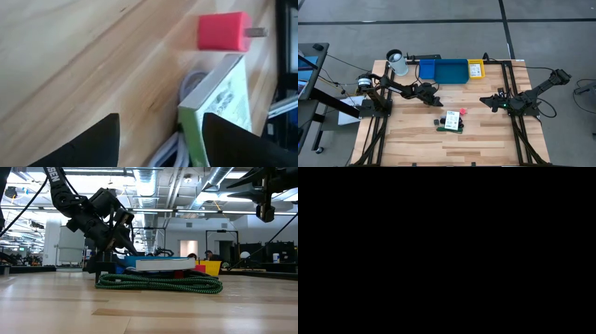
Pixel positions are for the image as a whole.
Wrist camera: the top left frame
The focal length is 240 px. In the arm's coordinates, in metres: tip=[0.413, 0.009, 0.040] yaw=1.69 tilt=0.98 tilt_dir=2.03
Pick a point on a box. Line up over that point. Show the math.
Box: pixel (224, 95)
Where the gripper would land: (98, 113)
Offset right in the picture ~ 0.085 m
Offset up in the picture ~ 0.004 m
Picture right, in the arm's axes = (cos(yaw), sin(yaw)) = (cos(1.69), sin(1.69)) = (-0.119, 0.993)
Picture up, in the arm's axes = (-sin(yaw), cos(yaw)) = (-0.993, -0.119)
Move = offset right * picture right + offset up * picture up = 0.085 * (-0.119, 0.993) + 0.004 * (-0.993, -0.119) = (-0.014, 0.084) m
Goal = tip + move = (0.413, 0.009) + (-0.014, 0.084) = (0.399, 0.093) m
Distance to move = sqrt((-0.014)**2 + 0.084**2) = 0.085 m
Already lined up (within 0.02 m)? 0.085 >= 0.02, so no
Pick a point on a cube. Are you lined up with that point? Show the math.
Cube: pixel (223, 30)
Where the gripper would land: (98, 113)
Offset right in the picture ~ 0.114 m
Offset up in the picture ~ 0.056 m
Picture right, in the arm's axes = (cos(yaw), sin(yaw)) = (cos(1.69), sin(1.69)) = (-0.119, 0.993)
Picture up, in the arm's axes = (-sin(yaw), cos(yaw)) = (-0.993, -0.119)
Move = offset right * picture right + offset up * picture up = 0.114 * (-0.119, 0.993) + 0.056 * (-0.993, -0.119) = (-0.069, 0.107) m
Goal = tip + move = (0.413, 0.009) + (-0.069, 0.107) = (0.344, 0.116) m
Distance to move = sqrt((-0.069)**2 + 0.107**2) = 0.127 m
Lined up (within 0.02 m)? 0.127 >= 0.02, so no
